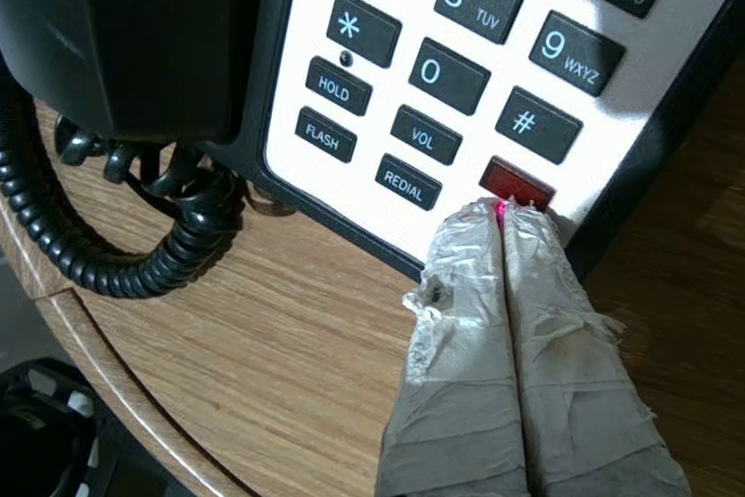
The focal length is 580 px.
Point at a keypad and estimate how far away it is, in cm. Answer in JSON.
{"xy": [453, 31], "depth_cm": 11.3}
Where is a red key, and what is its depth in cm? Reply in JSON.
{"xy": [518, 182], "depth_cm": 12.3}
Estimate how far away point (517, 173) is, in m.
0.122
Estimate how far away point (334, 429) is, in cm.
21.6
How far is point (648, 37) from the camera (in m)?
0.101
